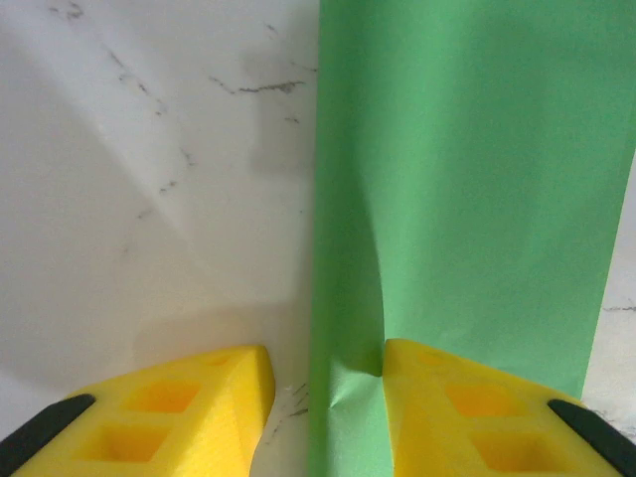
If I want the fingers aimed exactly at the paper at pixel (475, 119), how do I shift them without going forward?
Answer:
Right by 0.036 meters, up by 0.052 meters.
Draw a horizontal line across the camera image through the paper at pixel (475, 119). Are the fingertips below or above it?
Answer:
Below.
